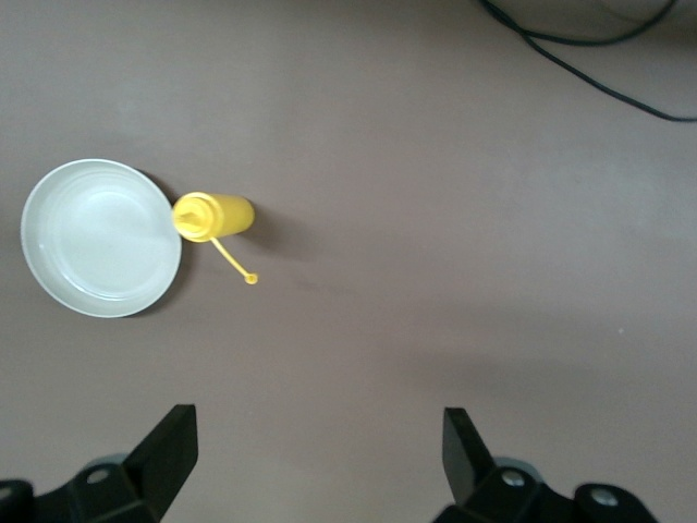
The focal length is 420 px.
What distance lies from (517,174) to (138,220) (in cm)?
48.4

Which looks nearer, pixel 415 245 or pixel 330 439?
pixel 415 245

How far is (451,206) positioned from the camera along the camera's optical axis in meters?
0.535

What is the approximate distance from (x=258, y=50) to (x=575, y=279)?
19.44 inches

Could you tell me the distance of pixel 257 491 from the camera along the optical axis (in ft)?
1.971

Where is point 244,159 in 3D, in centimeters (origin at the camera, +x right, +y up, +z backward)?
(-13.3, 13.0, -52.6)

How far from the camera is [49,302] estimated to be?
0.560m

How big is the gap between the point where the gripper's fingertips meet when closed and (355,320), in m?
0.396

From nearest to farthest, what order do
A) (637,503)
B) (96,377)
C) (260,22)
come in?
(637,503), (260,22), (96,377)

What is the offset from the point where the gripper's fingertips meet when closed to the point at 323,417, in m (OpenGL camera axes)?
(-0.027, -0.154, -0.418)

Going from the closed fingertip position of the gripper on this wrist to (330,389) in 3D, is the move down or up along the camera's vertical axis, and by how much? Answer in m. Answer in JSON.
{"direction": "down", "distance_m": 0.112}

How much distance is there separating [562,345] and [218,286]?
0.465 m

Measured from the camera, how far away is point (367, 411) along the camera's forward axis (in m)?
0.579

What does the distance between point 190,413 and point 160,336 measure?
0.470 meters

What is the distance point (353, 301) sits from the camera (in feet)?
1.819

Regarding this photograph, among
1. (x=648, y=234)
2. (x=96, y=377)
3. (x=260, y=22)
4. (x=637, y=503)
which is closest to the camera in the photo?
(x=637, y=503)

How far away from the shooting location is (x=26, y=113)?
1.712 ft

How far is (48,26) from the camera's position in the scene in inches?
19.91

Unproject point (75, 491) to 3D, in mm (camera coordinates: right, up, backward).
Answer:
(-66, -55, -100)

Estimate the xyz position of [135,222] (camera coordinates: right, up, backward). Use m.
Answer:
(-0.276, 0.052, -0.536)

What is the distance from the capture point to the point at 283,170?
52.7cm

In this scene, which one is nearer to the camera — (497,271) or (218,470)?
(497,271)

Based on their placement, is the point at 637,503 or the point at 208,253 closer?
the point at 637,503

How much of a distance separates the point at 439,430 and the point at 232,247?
0.376 meters

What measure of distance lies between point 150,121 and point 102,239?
16.3 centimetres

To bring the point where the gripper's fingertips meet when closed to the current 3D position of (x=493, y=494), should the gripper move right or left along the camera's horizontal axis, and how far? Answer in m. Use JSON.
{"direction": "right", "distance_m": 0.044}

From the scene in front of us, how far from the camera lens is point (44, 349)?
1.869 ft
